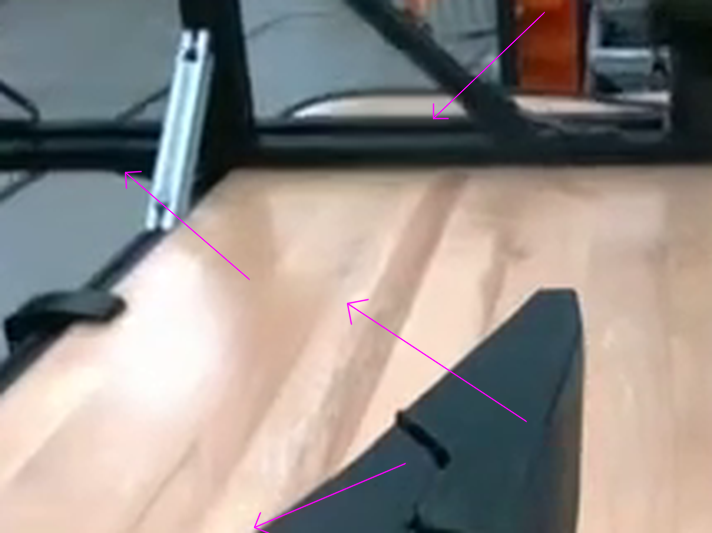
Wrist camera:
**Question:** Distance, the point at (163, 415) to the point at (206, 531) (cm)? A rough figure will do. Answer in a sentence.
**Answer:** The distance from the point at (163, 415) to the point at (206, 531) is 10 centimetres.

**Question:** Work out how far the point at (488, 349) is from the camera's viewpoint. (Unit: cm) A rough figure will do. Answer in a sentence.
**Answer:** The image puts the point at (488, 349) at a depth of 9 centimetres.

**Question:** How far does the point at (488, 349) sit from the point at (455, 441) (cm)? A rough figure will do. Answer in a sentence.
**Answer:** The point at (488, 349) lies at a distance from the point at (455, 441) of about 2 centimetres.

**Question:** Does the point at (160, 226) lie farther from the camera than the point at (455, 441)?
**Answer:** yep

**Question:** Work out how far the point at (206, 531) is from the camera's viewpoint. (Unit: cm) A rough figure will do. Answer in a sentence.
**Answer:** In camera coordinates, the point at (206, 531) has a depth of 44 centimetres.

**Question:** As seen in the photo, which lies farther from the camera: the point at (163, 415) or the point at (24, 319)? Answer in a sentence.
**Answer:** Between the point at (24, 319) and the point at (163, 415), the one that lies farther from the camera is the point at (24, 319).

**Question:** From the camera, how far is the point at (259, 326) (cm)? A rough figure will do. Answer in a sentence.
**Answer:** The range from the camera to the point at (259, 326) is 60 centimetres.

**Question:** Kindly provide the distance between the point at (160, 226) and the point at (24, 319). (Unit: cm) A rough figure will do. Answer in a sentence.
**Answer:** In the real scene, the point at (160, 226) and the point at (24, 319) are separated by 14 centimetres, point to point.

